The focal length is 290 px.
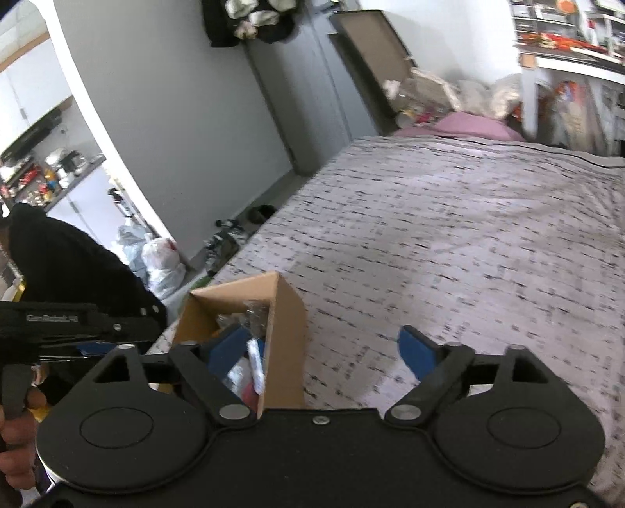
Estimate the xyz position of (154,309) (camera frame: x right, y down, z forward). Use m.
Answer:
(-0.754, 0.235, 1.148)

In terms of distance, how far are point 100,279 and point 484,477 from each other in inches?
42.85

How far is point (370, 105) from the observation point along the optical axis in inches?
33.19

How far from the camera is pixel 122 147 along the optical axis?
102.5 centimetres

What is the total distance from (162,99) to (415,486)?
153.4 centimetres

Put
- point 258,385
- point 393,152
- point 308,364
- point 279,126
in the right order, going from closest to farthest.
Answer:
point 258,385, point 308,364, point 393,152, point 279,126

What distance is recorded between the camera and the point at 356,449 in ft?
0.15

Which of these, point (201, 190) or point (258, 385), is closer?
point (258, 385)

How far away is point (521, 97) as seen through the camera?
1.900ft

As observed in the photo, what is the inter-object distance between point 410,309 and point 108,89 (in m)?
1.43

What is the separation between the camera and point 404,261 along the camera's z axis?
41.9cm

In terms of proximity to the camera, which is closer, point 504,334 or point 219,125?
point 504,334

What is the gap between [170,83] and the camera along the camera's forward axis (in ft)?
3.58

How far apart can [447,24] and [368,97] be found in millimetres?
493

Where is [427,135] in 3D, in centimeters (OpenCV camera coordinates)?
(28.5, -32.8, 69.7)

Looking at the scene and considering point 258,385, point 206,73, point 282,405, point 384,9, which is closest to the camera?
point 282,405

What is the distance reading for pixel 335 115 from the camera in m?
1.40

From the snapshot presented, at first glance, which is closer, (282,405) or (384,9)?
(282,405)

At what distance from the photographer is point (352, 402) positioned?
29.6 centimetres

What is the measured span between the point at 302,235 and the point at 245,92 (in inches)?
52.31

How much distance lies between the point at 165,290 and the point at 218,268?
33.6 centimetres

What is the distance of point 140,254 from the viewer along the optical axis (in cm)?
134.1

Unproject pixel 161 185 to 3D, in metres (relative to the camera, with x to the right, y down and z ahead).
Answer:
(-0.776, -0.351, 1.240)
